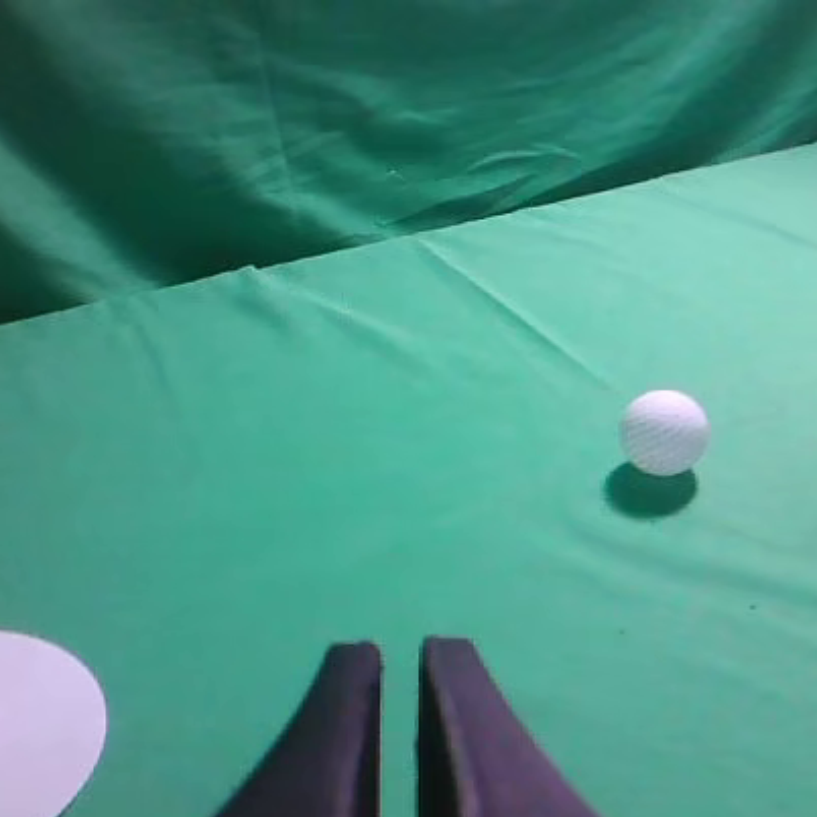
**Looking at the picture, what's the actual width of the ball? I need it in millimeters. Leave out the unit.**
38

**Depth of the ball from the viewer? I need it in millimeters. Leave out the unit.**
446

